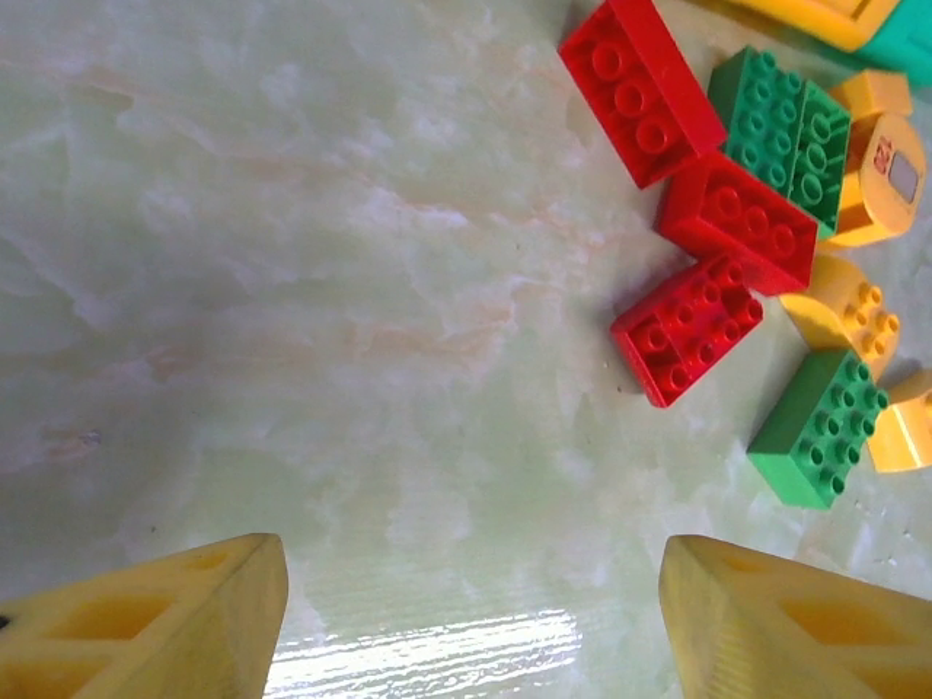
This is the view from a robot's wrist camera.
After a quarter turn clockwise of the image, which of the red lego at (622, 58) or the green brick at (807, 444) lies closer to the left edge?
The green brick
Should an alarm that triggers when the red lego at (622, 58) is left of the gripper in the camera view stay silent?
Yes
Which way would a fan aimed from the red lego at (622, 58) at the green brick at (807, 444) push the air, right or left as seen by the camera?
Right
